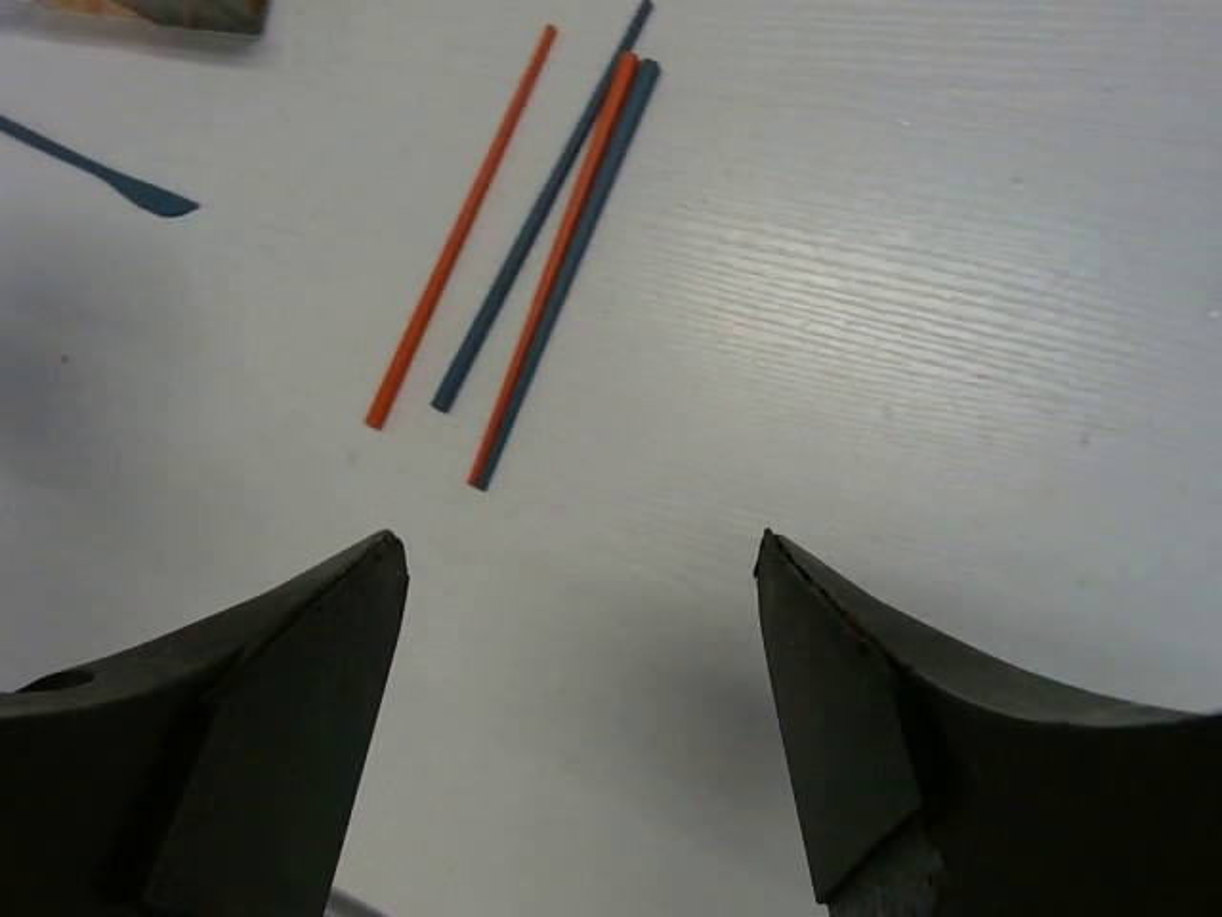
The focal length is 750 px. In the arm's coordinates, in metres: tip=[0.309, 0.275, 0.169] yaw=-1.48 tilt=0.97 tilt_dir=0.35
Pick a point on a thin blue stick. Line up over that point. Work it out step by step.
Thin blue stick: pixel (531, 228)
Going straight down, the gripper lands at: (729, 528)
Gap right in the picture ≈ -0.081 m
Gap up in the picture ≈ 0.124 m
Picture right, in the arm's axes = (cos(yaw), sin(yaw)) = (cos(-1.48), sin(-1.48)) = (0.091, -0.996)
Picture up, in the arm's axes = (-sin(yaw), cos(yaw)) = (0.996, 0.091)
Move = gap right × picture right + gap up × picture up = -0.081 × (0.091, -0.996) + 0.124 × (0.996, 0.091) = (0.116, 0.092) m
Target = tip + move = (0.309, 0.275) + (0.116, 0.092) = (0.425, 0.367) m
Distance to move = √(0.116² + 0.092²) = 0.148 m
Lined up before the move (within 0.02 m)? 0.148 ≥ 0.02, so no
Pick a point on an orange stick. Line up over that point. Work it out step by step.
Orange stick: pixel (440, 277)
Going straight down, the gripper lands at: (729, 528)
Gap right in the picture ≈ -0.125 m
Gap up in the picture ≈ 0.107 m
Picture right, in the arm's axes = (cos(yaw), sin(yaw)) = (cos(-1.48), sin(-1.48)) = (0.091, -0.996)
Picture up, in the arm's axes = (-sin(yaw), cos(yaw)) = (0.996, 0.091)
Move = gap right × picture right + gap up × picture up = -0.125 × (0.091, -0.996) + 0.107 × (0.996, 0.091) = (0.095, 0.134) m
Target = tip + move = (0.309, 0.275) + (0.095, 0.134) = (0.404, 0.409) m
Distance to move = √(0.095² + 0.134²) = 0.164 m
Lined up before the move (within 0.02 m)? 0.164 ≥ 0.02, so no
